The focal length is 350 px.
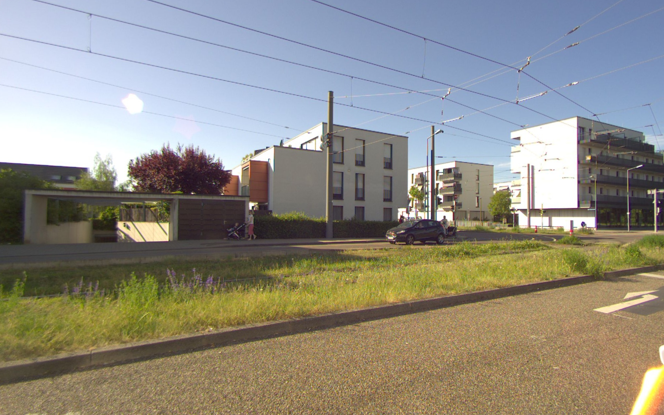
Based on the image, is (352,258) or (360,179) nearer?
(352,258)

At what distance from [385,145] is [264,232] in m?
15.7

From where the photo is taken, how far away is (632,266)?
9.34m

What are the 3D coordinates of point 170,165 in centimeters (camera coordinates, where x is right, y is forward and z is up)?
(-1199, 2626, 299)

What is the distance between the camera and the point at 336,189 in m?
30.0

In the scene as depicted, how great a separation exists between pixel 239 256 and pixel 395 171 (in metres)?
23.5

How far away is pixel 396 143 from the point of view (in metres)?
33.4

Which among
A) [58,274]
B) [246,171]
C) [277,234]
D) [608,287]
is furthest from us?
[246,171]

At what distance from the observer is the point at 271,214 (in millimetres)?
23034

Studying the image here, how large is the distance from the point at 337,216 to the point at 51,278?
2338cm

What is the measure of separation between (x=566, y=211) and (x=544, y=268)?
57041 millimetres

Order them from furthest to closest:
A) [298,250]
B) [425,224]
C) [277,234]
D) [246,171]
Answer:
[246,171] > [277,234] > [425,224] > [298,250]

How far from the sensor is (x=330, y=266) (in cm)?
1006

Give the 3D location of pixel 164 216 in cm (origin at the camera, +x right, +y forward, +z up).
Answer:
(-1231, 2589, -62)

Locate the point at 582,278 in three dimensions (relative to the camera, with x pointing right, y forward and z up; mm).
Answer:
(5585, 7778, -1524)

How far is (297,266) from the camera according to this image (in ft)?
32.0

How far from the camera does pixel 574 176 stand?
52.4 m

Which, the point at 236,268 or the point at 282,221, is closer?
the point at 236,268

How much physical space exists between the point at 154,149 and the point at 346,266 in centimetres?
2679

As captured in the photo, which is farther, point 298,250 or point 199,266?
point 298,250

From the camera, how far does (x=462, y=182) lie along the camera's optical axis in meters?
76.0

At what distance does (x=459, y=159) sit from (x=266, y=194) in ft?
194

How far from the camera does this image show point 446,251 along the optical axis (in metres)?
13.2
